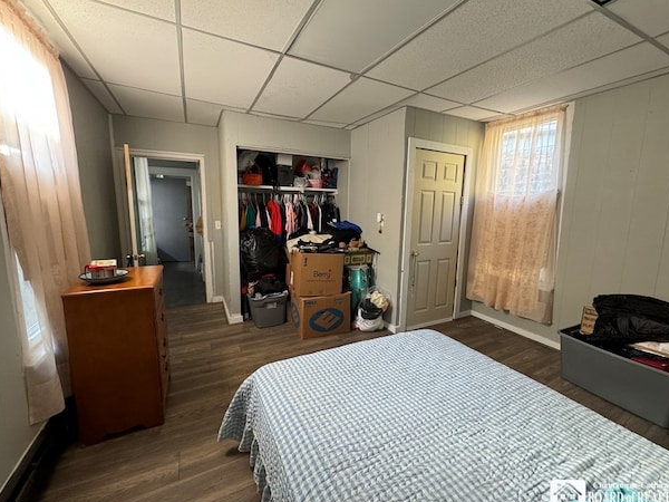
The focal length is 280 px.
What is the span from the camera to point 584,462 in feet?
3.07

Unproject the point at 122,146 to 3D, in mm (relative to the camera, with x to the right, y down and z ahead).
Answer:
(-2562, -1262, 3354)

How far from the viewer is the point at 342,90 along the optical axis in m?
2.48

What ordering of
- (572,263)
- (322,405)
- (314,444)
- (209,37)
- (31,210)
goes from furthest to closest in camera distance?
1. (572,263)
2. (209,37)
3. (31,210)
4. (322,405)
5. (314,444)

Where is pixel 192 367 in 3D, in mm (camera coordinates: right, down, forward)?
(-1254, 1027, 2477)

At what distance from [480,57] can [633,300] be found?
2.21 metres

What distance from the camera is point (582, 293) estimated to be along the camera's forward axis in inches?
105

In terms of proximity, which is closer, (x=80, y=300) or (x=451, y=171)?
(x=80, y=300)

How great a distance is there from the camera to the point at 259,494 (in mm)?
1379

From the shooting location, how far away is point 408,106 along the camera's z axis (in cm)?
285

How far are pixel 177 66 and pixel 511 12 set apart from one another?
218cm

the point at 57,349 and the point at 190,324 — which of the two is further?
the point at 190,324

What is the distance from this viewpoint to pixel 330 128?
368 cm

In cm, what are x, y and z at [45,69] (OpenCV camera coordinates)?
(-169, -106, 162)

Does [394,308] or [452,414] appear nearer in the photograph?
[452,414]

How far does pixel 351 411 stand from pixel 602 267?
2796mm

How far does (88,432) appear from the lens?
5.43 ft

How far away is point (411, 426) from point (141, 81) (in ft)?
10.2

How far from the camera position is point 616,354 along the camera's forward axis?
2092 millimetres

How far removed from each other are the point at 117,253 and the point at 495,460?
13.0ft

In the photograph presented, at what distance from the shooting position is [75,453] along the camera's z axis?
1.62 m

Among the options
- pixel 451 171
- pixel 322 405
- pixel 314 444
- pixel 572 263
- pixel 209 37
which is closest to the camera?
pixel 314 444

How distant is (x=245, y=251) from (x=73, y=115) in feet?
6.28
